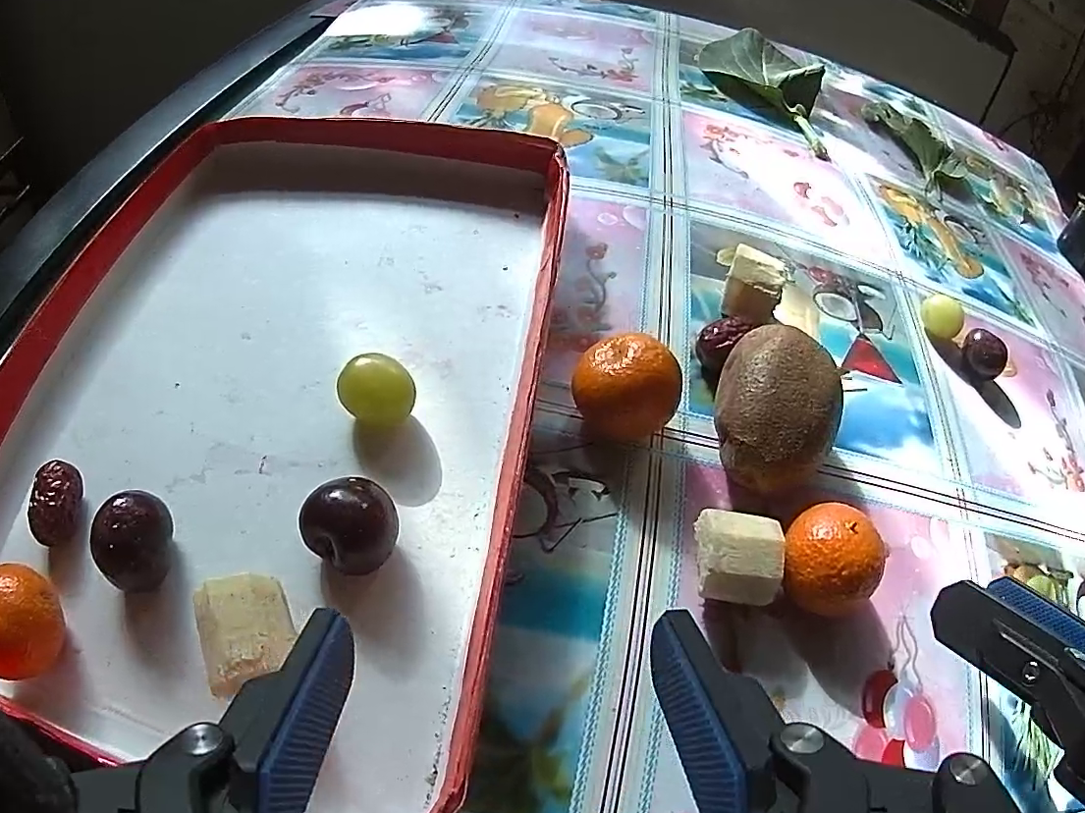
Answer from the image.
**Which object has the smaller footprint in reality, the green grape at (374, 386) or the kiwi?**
green grape

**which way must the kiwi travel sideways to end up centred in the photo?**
left

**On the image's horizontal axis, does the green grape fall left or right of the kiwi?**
left

